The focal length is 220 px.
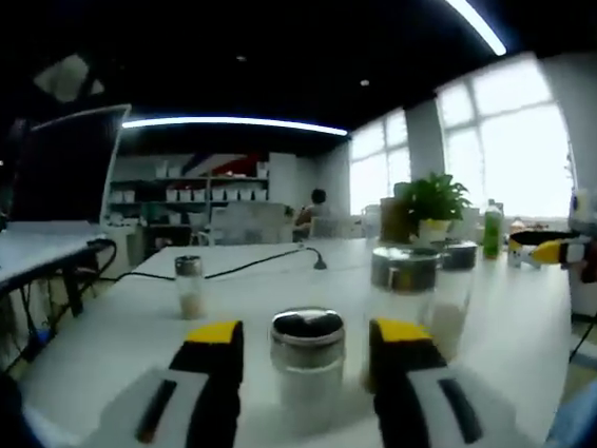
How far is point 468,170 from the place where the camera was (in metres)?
2.01

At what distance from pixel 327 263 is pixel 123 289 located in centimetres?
58.9

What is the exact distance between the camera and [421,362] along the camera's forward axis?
64mm

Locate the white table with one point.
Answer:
(101, 323)

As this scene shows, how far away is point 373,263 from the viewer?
0.16 meters

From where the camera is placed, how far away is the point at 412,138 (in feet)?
9.28

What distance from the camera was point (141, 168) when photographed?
14.079 ft

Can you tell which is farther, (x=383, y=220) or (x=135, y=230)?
(x=135, y=230)

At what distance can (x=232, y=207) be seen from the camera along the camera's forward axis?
5.262 ft

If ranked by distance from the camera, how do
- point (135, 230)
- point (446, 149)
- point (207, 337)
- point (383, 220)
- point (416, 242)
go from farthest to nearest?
1. point (135, 230)
2. point (446, 149)
3. point (383, 220)
4. point (416, 242)
5. point (207, 337)

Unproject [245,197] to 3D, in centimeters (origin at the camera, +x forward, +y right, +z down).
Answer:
(507.1, -125.7, -62.0)

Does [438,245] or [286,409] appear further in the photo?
[438,245]

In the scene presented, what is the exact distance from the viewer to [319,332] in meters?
0.11

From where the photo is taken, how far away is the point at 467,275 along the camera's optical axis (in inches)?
6.43

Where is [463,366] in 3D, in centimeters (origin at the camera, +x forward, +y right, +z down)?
(13.9, 16.4, 14.5)

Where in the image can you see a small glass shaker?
(189,287)

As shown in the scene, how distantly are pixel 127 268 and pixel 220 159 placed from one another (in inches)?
133.75

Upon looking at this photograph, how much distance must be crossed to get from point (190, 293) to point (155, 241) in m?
5.15

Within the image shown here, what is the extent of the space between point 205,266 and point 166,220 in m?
4.84
